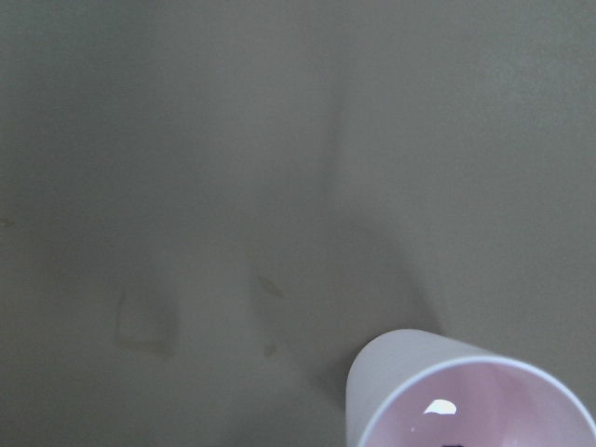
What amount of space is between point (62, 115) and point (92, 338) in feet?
0.354

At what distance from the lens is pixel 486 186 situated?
0.694ft

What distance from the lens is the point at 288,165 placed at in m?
0.210

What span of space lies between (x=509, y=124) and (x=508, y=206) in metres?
0.040

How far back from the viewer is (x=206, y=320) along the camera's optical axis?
8.17 inches

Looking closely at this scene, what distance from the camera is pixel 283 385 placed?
208 millimetres

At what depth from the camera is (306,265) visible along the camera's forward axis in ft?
0.685

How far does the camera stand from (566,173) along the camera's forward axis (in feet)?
0.697

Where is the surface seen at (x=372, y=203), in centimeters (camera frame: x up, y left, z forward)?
(1.1, -3.6, 21.0)

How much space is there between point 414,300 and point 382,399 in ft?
0.240

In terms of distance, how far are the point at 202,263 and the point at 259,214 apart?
0.036m

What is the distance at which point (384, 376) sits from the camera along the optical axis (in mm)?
160

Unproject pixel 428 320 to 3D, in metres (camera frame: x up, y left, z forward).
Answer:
(-0.046, -0.063, 0.210)

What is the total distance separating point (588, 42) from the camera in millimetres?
214

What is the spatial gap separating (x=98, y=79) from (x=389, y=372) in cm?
18.7

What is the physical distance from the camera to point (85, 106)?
20.8 centimetres

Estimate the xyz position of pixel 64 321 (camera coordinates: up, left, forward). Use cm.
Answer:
(-4.6, 11.1, 20.6)

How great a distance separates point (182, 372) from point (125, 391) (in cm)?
2.9
